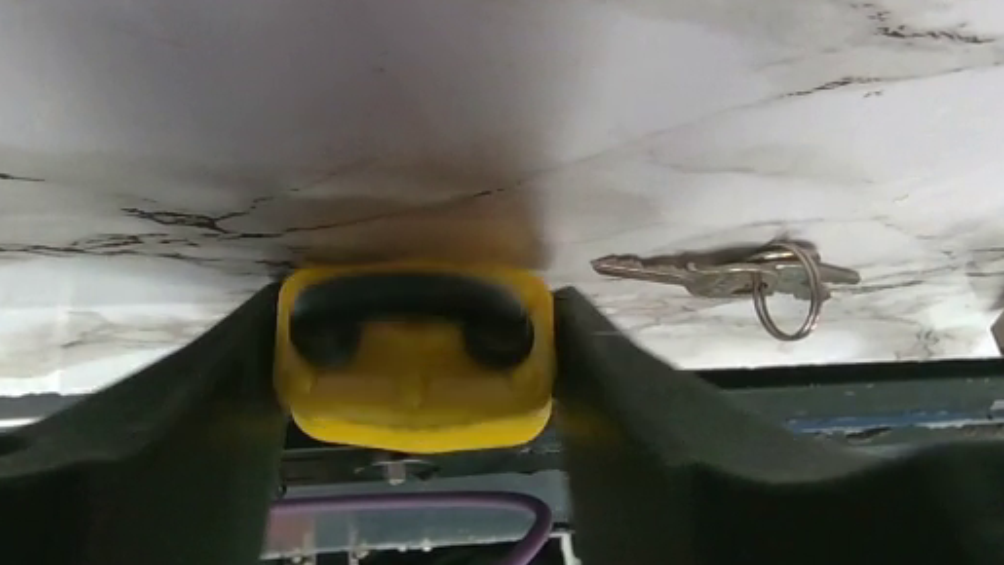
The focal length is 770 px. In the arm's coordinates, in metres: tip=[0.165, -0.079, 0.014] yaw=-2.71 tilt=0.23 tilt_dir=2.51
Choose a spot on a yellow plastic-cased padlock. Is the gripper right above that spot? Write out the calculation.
Yellow plastic-cased padlock: at (414, 394)
Where the gripper would land: (420, 274)
Offset right in the image ≈ -0.004 m
Offset up in the image ≈ 0.014 m, after correcting for the viewing angle (in raw pixels, the point is below the landing spot)
Image right, in the arm's axes = (cos(yaw), sin(yaw)) = (cos(-2.71), sin(-2.71)) = (-0.908, -0.418)
Image up, in the arm's axes = (-sin(yaw), cos(yaw)) = (0.418, -0.908)
Move = offset right × image right + offset up × image up = -0.004 × (-0.908, -0.418) + 0.014 × (0.418, -0.908) = (0.009, -0.011) m
Target = tip + move = (0.165, -0.079) + (0.009, -0.011) = (0.174, -0.090) m
Length of the move = √(0.009² + (-0.011)²) = 0.014 m
Lined up (within 0.02 m)? 0.014 < 0.02, so yes
